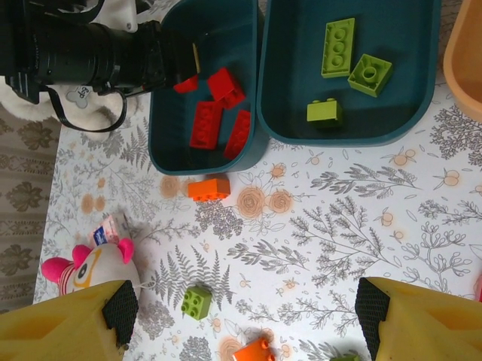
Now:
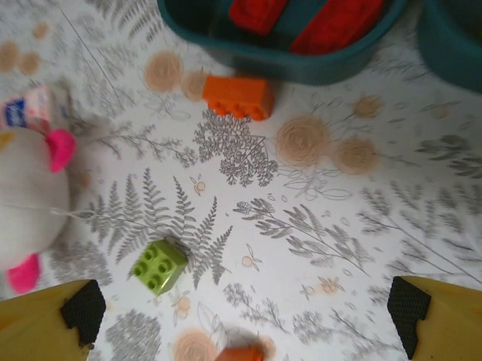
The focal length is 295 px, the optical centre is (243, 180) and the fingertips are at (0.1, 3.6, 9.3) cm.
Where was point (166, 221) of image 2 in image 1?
[194, 274]
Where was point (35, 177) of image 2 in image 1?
[117, 269]
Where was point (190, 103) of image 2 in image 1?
[188, 199]
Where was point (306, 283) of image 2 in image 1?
[278, 286]
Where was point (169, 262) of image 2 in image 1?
[199, 297]
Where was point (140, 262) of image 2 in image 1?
[183, 302]
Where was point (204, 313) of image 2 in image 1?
[229, 324]
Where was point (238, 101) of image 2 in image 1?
[207, 193]
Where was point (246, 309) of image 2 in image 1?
[251, 314]
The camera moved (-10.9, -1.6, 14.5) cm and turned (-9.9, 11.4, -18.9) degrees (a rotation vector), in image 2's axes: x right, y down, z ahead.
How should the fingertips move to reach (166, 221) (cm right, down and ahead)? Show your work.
In image 1: (194, 274)
Lens distortion: small
Without the rotation = (194, 274) rotated by (9.9, -11.4, 18.9) degrees = (114, 194)
Disparity in x = 114 - 166 = -52 px
Pixels from centre = 114 - 243 = -129 px
Depth = (focal length * move right - pixels from centre * move ahead) / disparity = (295 * (-10.9) - (-129) * 14.5) / (-52) = (-3215.5 - (-1870.5)) / (-52) = -1345 / (-52) = 25.9 cm
Right of the camera = (x - centre x) * depth / focal length = (166 - 243) * 25.9 / 295 = -6.8 cm
Down from the camera = (y - centre y) * depth / focal length = (221 - 180) * 25.9 / 295 = 3.6 cm
From the fingertips = (right, down, depth) - fingertips = (-6.8, 3.6, 25.9) - (0.1, 3.6, 9.3) = (-6.9, 0.0, 16.6) cm
Between the fingers? no
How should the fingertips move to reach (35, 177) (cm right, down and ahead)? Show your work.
In image 1: (117, 269)
Lens distortion: small, but there's too little parallax to triangulate reliably
Depth: about 23.2 cm
Right of the camera: about -16.6 cm
Down from the camera: about -0.3 cm
From the fingertips = (right, down, depth) - fingertips = (-16.6, -0.3, 23.2) - (0.1, 3.6, 9.3) = (-16.7, -3.9, 13.9) cm
Between the fingers? no
